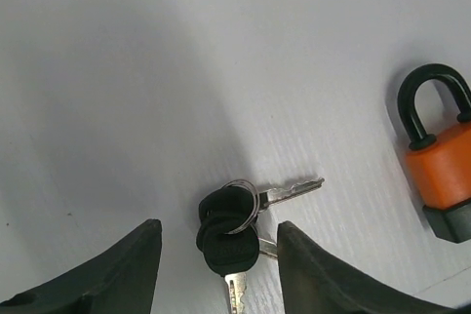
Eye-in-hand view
How much lateral travel brings the tool tip in line with the orange padlock seen at 468,172? 10.2 cm right.
what's the forward distance to the orange padlock seen at 468,172 from the fingertips along the gripper's axis 1.9 cm.
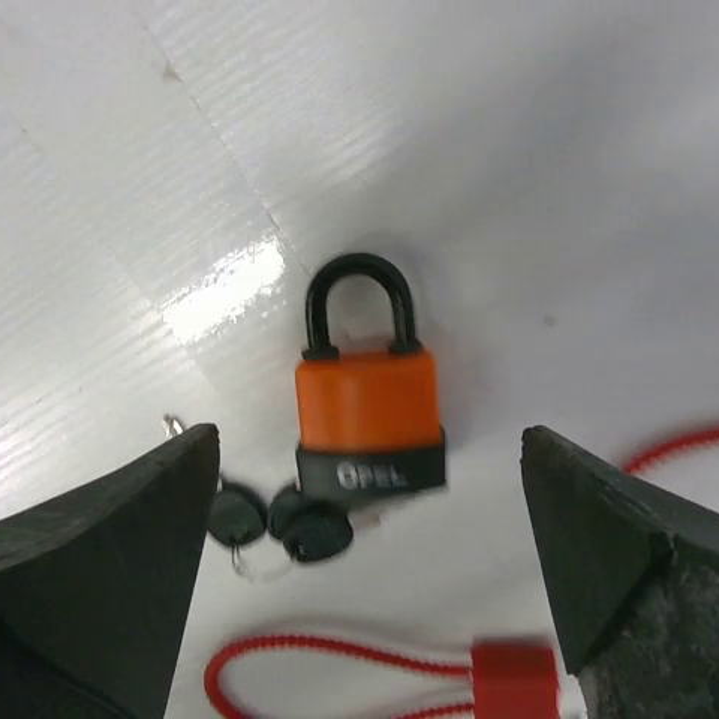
what's the forward distance to the orange padlock seen at 367,402 from the fingertips along the gripper's axis 1.8 cm.
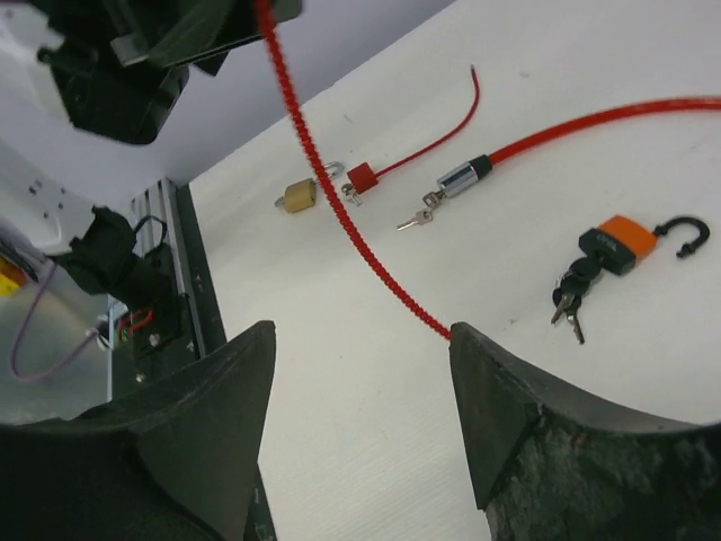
what's the forward distance to the orange padlock seen at 616,242 from the fingertips along the gripper's axis 17.1 cm.
